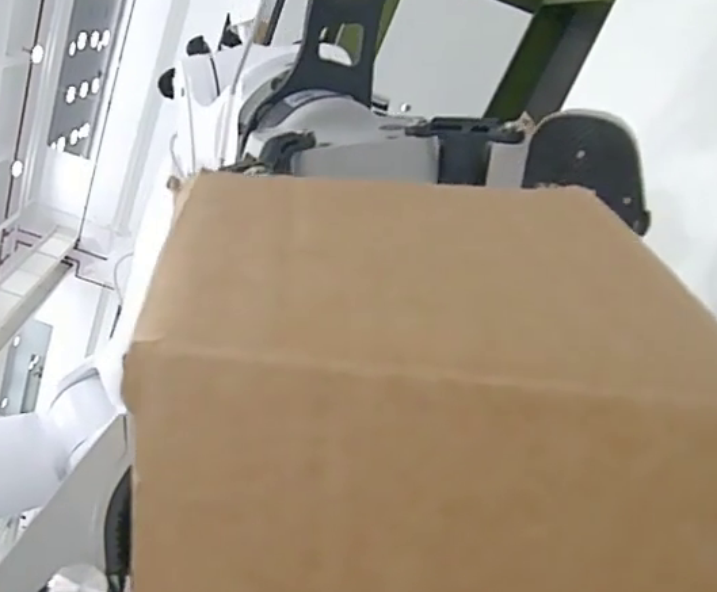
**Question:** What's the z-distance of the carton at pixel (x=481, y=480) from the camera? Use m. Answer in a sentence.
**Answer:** In camera coordinates, the carton at pixel (x=481, y=480) has a depth of 0.069 m.

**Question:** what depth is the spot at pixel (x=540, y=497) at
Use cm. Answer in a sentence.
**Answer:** In camera coordinates, the spot at pixel (x=540, y=497) has a depth of 6.9 cm.

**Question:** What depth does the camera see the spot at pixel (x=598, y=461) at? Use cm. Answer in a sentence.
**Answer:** The distance from the camera to the spot at pixel (x=598, y=461) is 7.3 cm.

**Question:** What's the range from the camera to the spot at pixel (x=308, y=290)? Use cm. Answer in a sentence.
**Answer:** Seen from the camera, the spot at pixel (x=308, y=290) lies at a depth of 9.0 cm.

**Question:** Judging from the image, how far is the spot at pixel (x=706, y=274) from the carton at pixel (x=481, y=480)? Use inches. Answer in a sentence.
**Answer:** As the crow flies, the spot at pixel (x=706, y=274) to the carton at pixel (x=481, y=480) is 14.3 in.

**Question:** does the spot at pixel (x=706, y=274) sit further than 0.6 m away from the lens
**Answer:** No.

